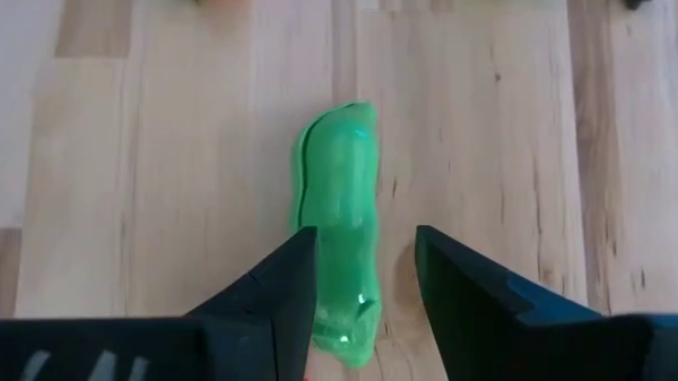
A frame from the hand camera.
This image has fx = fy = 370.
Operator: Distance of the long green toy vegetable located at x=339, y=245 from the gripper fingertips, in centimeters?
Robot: The long green toy vegetable located at x=339, y=245 is 1.1 cm away.
